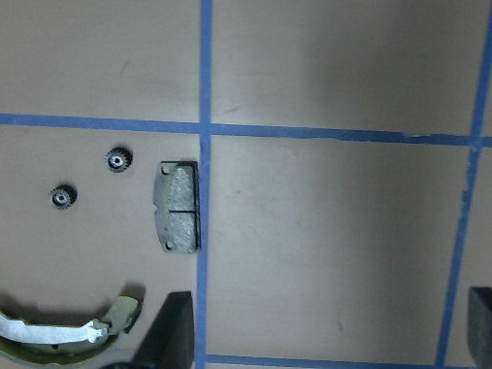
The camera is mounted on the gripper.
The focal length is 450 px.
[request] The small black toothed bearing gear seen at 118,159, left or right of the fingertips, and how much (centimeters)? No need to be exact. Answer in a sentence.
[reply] The horizontal offset in the image from the tool tip to the small black toothed bearing gear seen at 118,159 is 17 centimeters left.
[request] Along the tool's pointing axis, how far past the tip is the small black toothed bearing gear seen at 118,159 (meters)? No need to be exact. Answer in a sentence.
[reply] Depth-wise, along the approach, the small black toothed bearing gear seen at 118,159 lies in front of the fingers by 0.24 meters.
